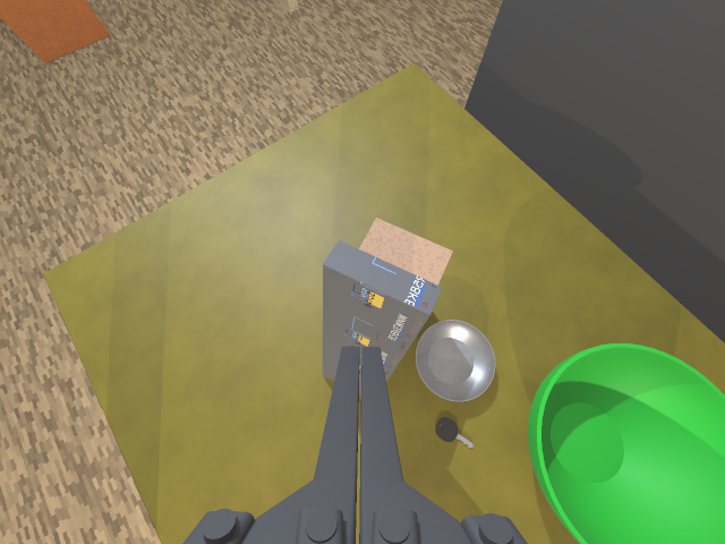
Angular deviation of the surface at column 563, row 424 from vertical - 90 deg
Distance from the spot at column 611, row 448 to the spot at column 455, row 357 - 19 cm
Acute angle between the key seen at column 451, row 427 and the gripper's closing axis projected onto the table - 31 deg
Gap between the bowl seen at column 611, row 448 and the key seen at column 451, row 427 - 6 cm
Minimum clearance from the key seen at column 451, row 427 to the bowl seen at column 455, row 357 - 3 cm
